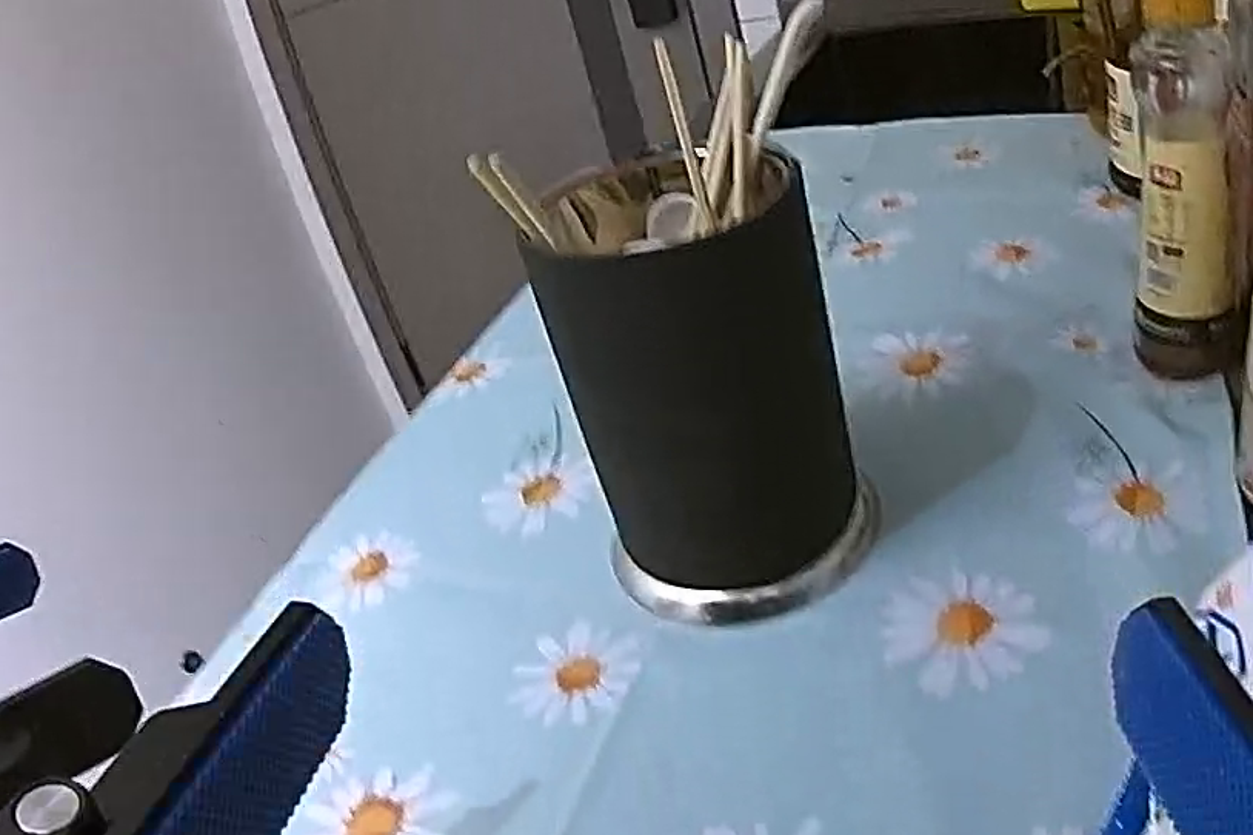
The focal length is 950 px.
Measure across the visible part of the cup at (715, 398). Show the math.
Actual span ~ 10.1 cm
Opposite edges: (584, 438), (836, 362)
Apparent span = sqrt((836 - 584)**2 + (438 - 362)**2) = 263 px
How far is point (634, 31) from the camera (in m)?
1.40
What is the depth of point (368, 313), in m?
1.89
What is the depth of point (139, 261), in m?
1.40
